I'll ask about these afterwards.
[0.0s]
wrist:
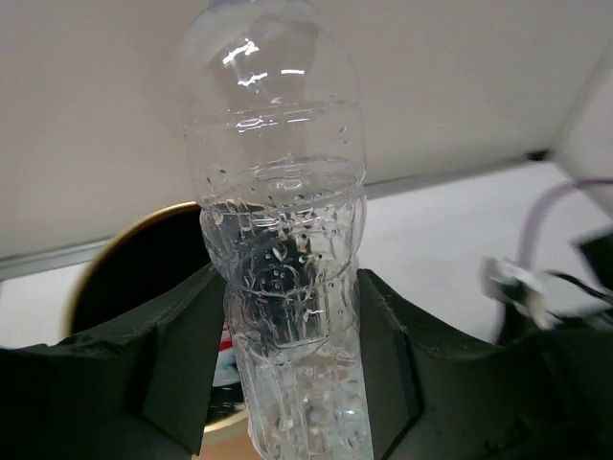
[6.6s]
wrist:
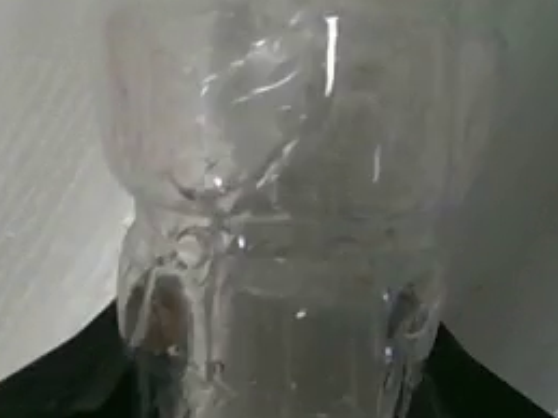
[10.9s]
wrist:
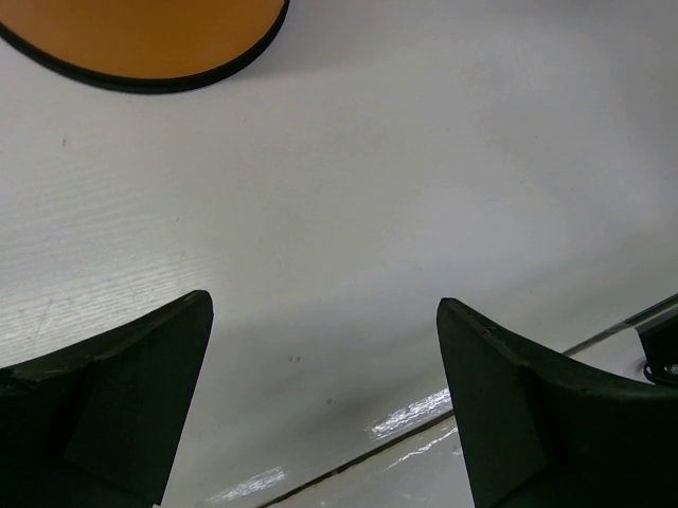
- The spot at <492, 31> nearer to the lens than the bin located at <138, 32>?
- no
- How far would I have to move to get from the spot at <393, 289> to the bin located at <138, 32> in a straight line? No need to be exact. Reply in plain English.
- Close to 254 mm.
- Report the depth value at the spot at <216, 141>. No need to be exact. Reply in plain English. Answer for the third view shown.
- Estimated at 300 mm.
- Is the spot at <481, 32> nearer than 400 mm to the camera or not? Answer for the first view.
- no
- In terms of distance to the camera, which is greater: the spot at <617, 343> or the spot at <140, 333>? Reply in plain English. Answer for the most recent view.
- Probably the spot at <617, 343>.
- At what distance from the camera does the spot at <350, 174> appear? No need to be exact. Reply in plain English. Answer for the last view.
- Approximately 329 mm.
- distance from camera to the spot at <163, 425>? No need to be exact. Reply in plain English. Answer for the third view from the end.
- Close to 84 mm.
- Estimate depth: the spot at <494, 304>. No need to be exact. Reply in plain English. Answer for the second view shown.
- Its depth is about 162 mm.
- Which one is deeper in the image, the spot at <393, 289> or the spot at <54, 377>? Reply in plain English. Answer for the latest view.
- The spot at <393, 289> is further.
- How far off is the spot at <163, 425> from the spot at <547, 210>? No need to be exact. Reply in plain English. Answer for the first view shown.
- Approximately 817 mm.
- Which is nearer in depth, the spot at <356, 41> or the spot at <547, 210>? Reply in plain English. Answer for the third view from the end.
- Pretty sure it's the spot at <356, 41>.
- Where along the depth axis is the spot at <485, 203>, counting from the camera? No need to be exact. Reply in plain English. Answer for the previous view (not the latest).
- Somewhere near 161 mm.
